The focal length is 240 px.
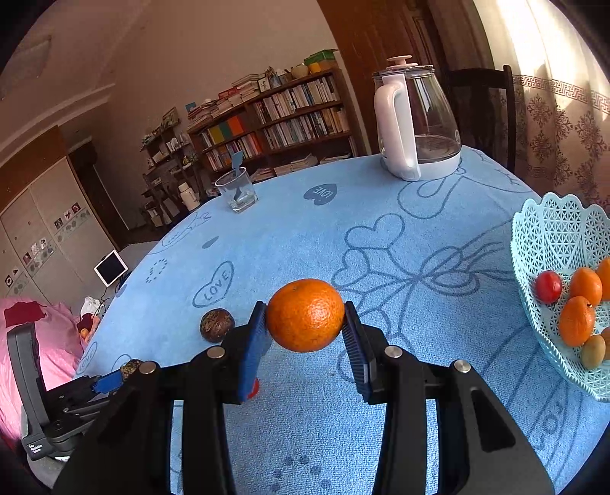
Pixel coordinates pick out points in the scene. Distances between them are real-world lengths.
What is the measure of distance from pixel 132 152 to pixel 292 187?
3847mm

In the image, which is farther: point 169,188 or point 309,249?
point 169,188

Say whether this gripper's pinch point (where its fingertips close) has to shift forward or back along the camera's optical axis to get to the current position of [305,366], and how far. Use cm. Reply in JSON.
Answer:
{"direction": "forward", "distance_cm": 4.7}

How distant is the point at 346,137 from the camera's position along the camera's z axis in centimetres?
171.5

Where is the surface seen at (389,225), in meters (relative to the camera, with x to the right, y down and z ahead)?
(0.106, -0.029, 0.271)

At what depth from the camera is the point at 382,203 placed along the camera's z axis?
1.026 feet

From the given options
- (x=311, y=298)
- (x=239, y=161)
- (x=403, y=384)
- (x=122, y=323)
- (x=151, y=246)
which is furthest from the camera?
(x=151, y=246)

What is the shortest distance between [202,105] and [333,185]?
2139 millimetres

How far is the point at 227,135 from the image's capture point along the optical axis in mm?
2042

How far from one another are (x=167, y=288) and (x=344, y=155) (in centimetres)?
182.2

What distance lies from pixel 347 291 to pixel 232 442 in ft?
0.574

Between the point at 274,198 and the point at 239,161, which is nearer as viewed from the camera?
the point at 239,161

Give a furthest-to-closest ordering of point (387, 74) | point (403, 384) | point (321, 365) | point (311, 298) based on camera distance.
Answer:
point (387, 74)
point (321, 365)
point (311, 298)
point (403, 384)

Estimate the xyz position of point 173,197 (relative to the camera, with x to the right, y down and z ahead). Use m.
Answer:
(-1.300, -0.521, 2.061)

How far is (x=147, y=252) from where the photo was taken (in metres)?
1.572

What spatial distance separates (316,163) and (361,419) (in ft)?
6.785

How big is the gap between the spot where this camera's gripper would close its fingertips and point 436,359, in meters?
0.107

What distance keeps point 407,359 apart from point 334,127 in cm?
189.6

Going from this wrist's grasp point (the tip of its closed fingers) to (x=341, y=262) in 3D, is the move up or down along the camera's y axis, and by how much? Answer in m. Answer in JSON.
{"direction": "up", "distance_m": 0.023}

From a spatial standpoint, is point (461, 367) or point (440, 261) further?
point (440, 261)

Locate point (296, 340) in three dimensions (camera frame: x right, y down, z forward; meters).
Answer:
(-0.003, 0.041, 0.101)

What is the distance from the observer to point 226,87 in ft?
5.745

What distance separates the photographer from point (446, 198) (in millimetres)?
268

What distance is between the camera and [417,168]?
12.43 inches

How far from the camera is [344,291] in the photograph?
224 mm

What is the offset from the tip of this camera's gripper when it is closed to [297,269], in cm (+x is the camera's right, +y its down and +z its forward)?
(-0.7, -1.4, 14.5)

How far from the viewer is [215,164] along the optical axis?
231.2 centimetres
